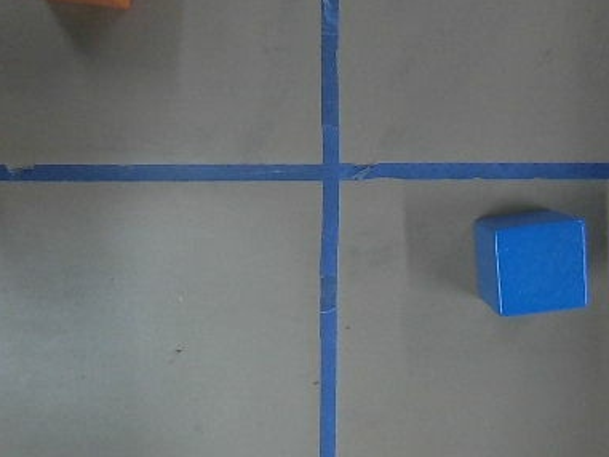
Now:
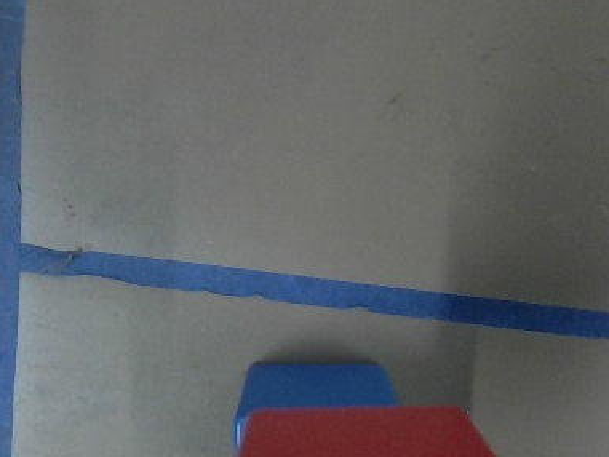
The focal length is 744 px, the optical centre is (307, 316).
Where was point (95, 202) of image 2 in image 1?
[381, 133]
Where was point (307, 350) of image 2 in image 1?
[508, 207]
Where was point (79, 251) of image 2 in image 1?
[373, 164]
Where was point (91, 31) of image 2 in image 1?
[376, 36]
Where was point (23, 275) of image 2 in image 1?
[340, 182]
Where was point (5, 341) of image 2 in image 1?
[331, 223]
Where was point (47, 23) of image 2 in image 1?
[351, 35]
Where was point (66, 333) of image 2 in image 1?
[366, 214]
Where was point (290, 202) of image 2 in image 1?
[492, 119]
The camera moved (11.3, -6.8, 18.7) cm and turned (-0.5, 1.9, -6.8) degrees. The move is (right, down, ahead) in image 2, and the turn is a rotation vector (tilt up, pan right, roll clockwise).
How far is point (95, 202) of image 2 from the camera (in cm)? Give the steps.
Match in image 1: (381, 133)
Lens distortion: small
Corrected for the turn = (381, 133) rotated by (0.5, -1.9, 6.8) degrees = (378, 135)
Parallax in x = 378 - 95 = 283 px
Pixels from centre = 378 - 307 = 71 px
Depth = (focal length * move right - pixels from centre * move ahead) / parallax = (744 * 11.3 - 71 * 18.7) / 283 = (8407.2 - 1327.7) / 283 = 7079.5 / 283 = 25.0 cm
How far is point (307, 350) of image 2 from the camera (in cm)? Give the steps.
Match in image 1: (508, 207)
Lens distortion: small
Corrected for the turn = (508, 207) rotated by (0.5, -1.9, 6.8) degrees = (494, 224)
Parallax in x = 494 - 307 = 187 px
Pixels from centre = 494 - 307 = 187 px
Depth = (focal length * move right - pixels from centre * move ahead) / parallax = (744 * 11.3 - 187 * 18.7) / 187 = (8407.2 - 3496.9) / 187 = 4910.3 / 187 = 26.3 cm
